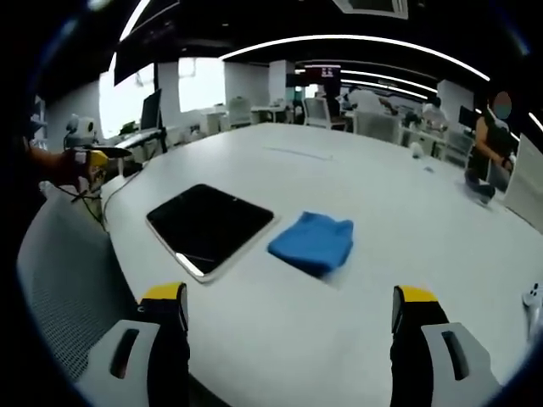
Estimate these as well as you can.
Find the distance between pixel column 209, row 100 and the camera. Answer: 435.8 cm.
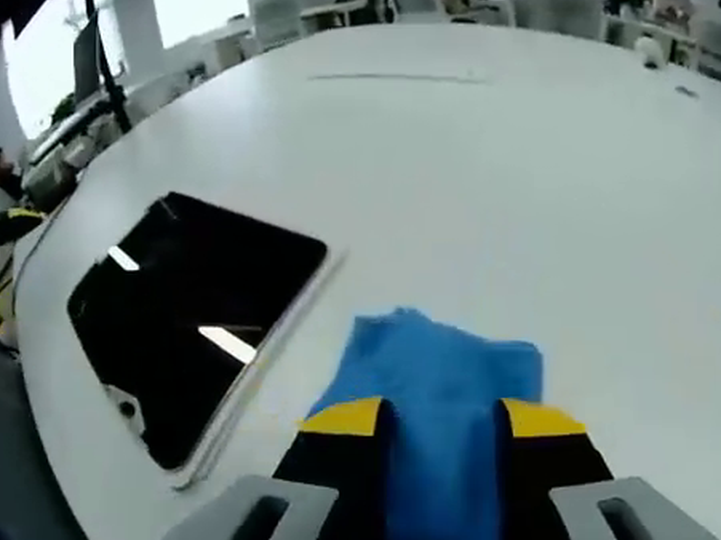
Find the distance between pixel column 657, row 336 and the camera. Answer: 11.6 cm.
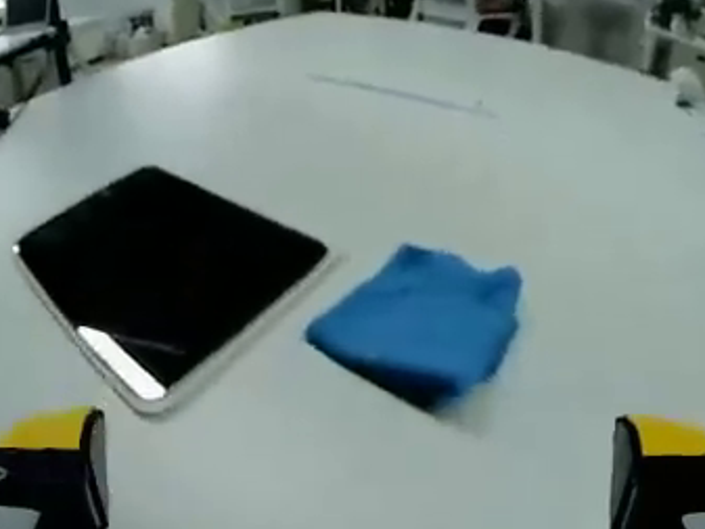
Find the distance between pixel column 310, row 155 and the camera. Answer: 41.0 cm.
